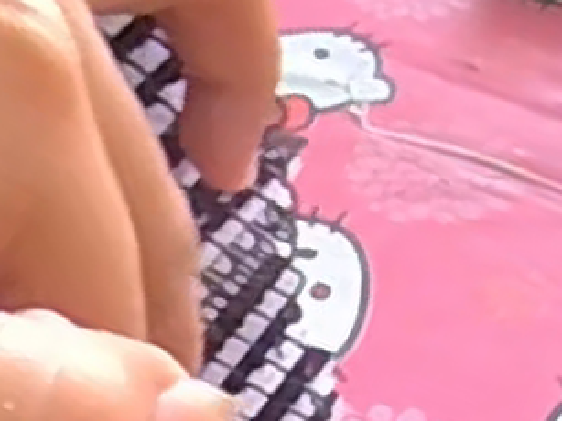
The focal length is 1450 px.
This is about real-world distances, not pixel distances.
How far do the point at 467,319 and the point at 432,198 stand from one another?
0.068 metres

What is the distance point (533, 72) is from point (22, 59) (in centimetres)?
48.4

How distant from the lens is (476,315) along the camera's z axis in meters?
0.497

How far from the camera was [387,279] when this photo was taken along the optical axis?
51.5 centimetres

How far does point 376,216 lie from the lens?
1.782 ft

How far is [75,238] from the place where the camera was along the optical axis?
15.9 cm

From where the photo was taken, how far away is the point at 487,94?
600mm

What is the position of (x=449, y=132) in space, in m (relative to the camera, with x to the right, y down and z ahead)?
(0.068, -0.031, 0.583)

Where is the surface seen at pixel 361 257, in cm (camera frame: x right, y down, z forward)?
(2.9, 1.7, 52.9)

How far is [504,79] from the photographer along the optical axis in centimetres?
60.7

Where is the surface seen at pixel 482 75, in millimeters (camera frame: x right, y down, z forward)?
(86, -57, 611)

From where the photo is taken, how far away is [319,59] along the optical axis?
2.064 feet

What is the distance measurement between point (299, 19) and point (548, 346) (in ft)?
0.761

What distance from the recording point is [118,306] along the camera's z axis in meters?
0.170

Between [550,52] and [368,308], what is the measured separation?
178mm

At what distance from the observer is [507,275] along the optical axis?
0.512 metres

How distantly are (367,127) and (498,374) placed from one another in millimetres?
147

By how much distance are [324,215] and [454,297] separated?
68 millimetres
